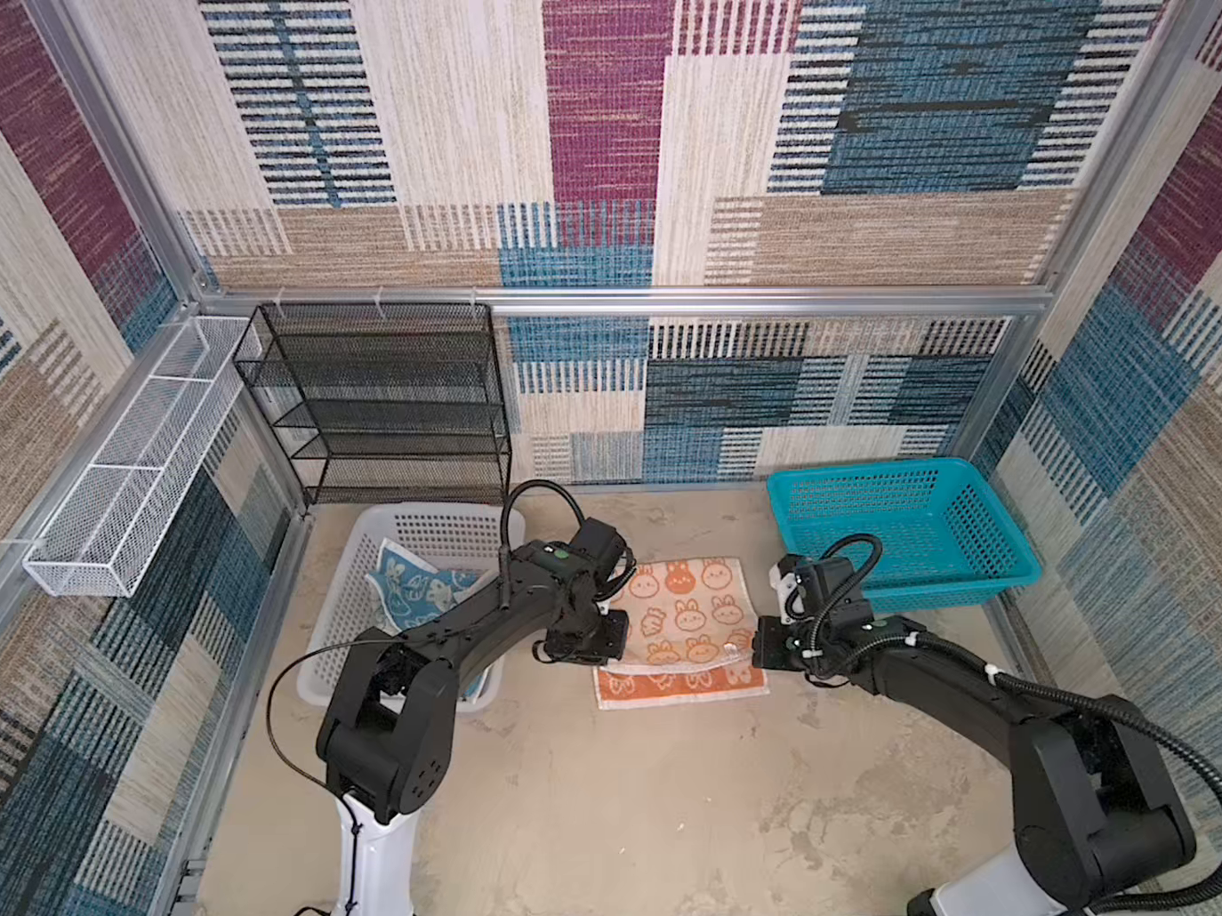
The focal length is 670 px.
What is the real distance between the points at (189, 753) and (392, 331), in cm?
66.6
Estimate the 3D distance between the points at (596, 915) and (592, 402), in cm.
75.9
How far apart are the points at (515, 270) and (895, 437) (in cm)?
71.9
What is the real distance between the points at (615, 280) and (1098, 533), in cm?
73.6
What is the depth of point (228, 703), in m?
1.025
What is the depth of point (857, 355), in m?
1.069
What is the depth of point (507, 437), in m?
1.131
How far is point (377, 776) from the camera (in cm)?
51.7
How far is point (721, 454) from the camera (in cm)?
122.5
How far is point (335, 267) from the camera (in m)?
0.929
